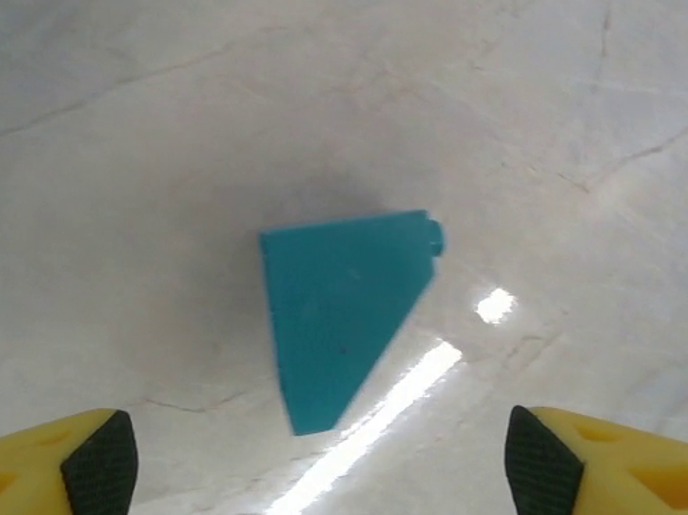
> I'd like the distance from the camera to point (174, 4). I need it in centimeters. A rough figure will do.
~14 centimeters.
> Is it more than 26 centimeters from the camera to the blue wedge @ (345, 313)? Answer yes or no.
No.
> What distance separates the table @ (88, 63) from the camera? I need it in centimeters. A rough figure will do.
~14 centimeters.
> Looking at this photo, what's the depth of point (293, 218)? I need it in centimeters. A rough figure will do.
~15 centimeters.
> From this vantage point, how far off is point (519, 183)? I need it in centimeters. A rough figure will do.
~17 centimeters.
